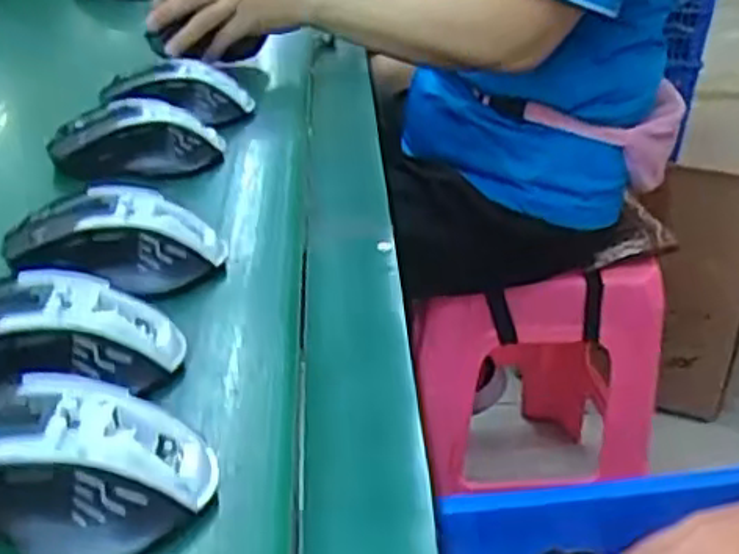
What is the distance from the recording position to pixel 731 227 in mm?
1387

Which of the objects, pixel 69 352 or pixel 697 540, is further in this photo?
pixel 697 540

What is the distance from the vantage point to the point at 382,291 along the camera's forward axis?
477 millimetres

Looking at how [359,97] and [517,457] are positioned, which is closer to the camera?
[359,97]

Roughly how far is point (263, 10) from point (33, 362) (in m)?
0.543

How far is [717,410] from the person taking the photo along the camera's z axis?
1575 mm

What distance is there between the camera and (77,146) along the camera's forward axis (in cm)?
59.4

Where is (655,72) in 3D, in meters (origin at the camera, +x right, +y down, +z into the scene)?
(0.304, -0.217, 0.974)

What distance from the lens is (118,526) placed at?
0.316 meters

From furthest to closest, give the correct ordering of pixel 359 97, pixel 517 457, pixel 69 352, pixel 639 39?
1. pixel 517 457
2. pixel 639 39
3. pixel 359 97
4. pixel 69 352

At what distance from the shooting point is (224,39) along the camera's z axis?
0.874 m

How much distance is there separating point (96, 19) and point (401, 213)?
45.7 centimetres

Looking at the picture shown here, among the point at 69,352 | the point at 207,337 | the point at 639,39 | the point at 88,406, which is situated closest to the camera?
the point at 88,406

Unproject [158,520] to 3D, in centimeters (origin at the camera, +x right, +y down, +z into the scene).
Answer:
(-7.6, 8.7, 32.2)

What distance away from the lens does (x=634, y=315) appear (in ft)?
3.742

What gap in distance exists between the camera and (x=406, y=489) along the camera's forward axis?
367mm

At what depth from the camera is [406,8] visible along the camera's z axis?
0.817 meters

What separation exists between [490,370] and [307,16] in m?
0.555

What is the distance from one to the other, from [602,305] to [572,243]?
0.113 meters

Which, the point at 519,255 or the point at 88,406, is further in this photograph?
the point at 519,255

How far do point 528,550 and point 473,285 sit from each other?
1.045 ft

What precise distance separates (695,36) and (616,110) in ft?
4.576

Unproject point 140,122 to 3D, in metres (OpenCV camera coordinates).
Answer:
(-0.154, -0.103, 0.602)
